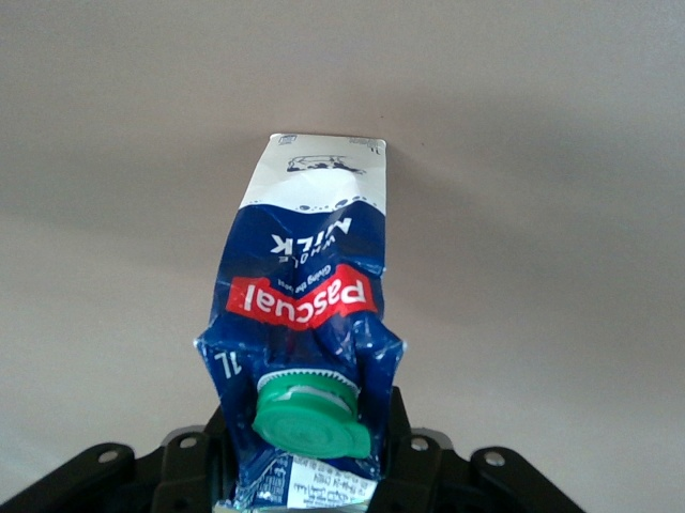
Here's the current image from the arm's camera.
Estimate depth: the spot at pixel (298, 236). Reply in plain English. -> Looking through the camera, the spot at pixel (298, 236) is about 6.4 inches away.
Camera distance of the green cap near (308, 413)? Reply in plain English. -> The green cap near (308, 413) lies at roughly 4.3 inches from the camera.
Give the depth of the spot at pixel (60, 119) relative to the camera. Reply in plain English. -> The spot at pixel (60, 119) sits 10.4 inches from the camera.
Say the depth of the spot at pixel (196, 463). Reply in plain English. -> Relative to the camera, the spot at pixel (196, 463) sits at a depth of 4.2 inches.
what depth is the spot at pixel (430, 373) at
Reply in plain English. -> Seen from the camera, the spot at pixel (430, 373) lies at a depth of 14.9 inches.
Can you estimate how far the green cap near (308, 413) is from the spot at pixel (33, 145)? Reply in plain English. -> The spot at pixel (33, 145) and the green cap near (308, 413) are 11.2 inches apart.
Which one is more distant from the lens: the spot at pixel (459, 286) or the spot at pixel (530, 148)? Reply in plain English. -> Seen from the camera, of the spot at pixel (459, 286) and the spot at pixel (530, 148) the further one is the spot at pixel (459, 286).
